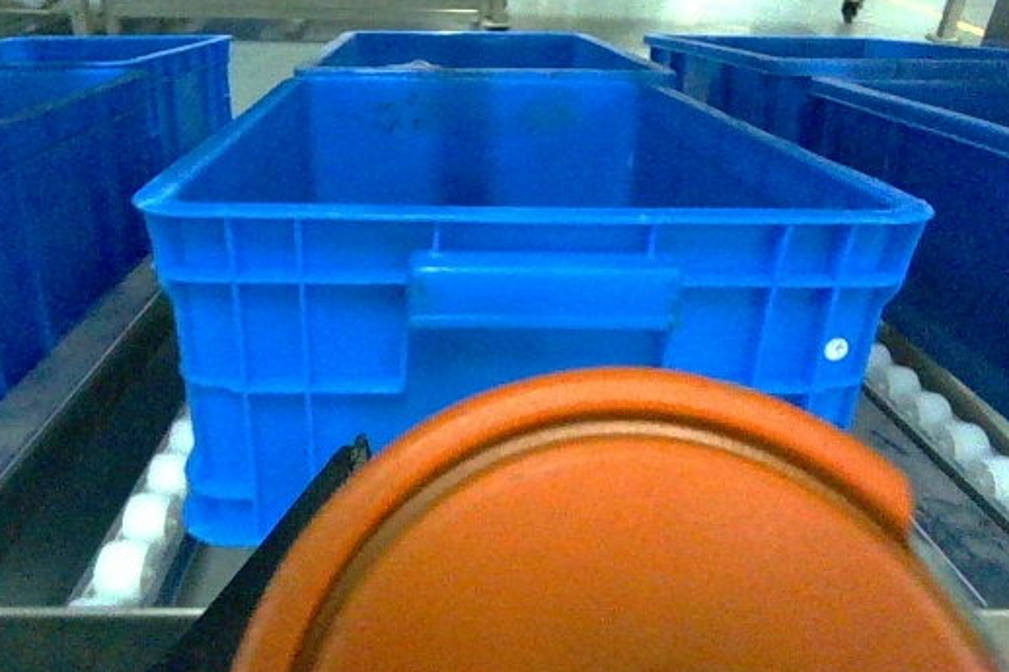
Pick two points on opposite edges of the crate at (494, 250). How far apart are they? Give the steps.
Actual span ~ 31.6 cm
Opposite edges: (174, 315), (863, 177)
Span in the image = sqrt((863 - 174)**2 + (315 - 177)**2) = 703 px
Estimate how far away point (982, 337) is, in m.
0.507
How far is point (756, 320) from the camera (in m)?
0.321
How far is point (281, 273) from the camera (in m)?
0.306
